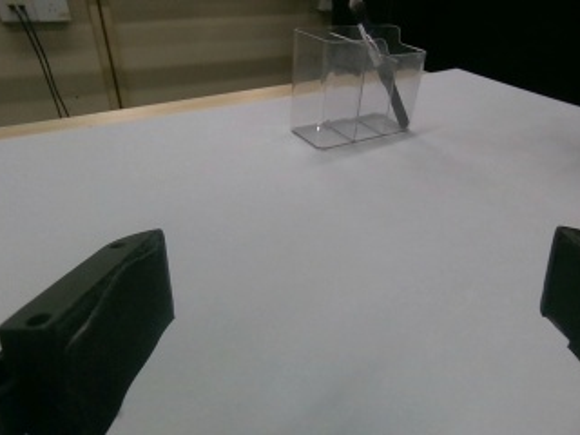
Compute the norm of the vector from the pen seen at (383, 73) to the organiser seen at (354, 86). ~3.4 centimetres.
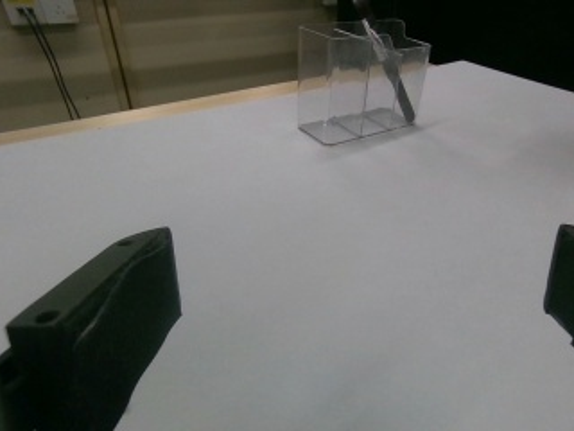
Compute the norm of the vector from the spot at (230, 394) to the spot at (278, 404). ~2.3 centimetres.
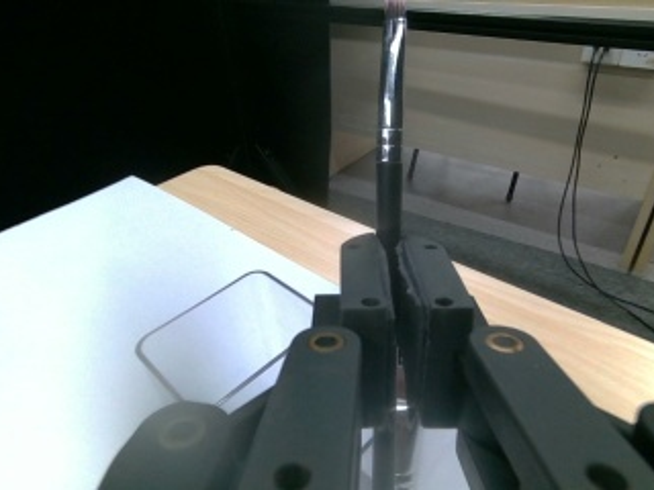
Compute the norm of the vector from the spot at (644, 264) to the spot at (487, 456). ~151.6 centimetres.
